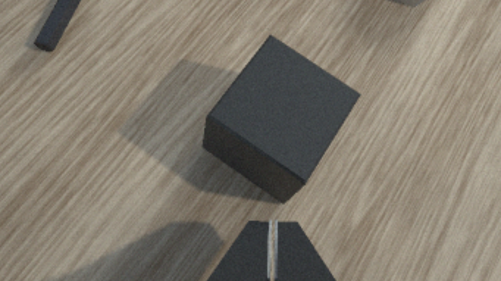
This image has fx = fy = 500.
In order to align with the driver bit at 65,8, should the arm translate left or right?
left
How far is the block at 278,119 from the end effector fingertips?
3.6cm
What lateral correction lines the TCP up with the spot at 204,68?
left by 2.9cm
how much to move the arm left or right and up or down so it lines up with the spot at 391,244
right by 4.6cm, down by 2.4cm
